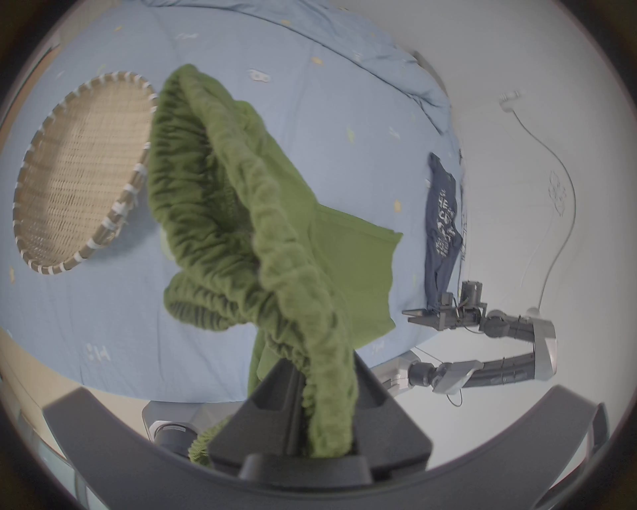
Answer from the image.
Of the spot at <348, 231> and the spot at <414, 354>, the shallower in depth is the spot at <348, 231>.
Relative to the camera, the spot at <401, 322> sits at a depth of 48.4cm.
Taking depth into account, the spot at <348, 231> and the spot at <318, 184> are 10.8cm apart.
The distance between the lens and the spot at <396, 391> is 44.0cm.
In this image, the depth of the spot at <423, 199> is roughly 52.5cm.
The distance between the camera and the spot at <318, 184> comes out to 31.6cm.
The camera sees the spot at <452, 167> at a depth of 70.6cm.
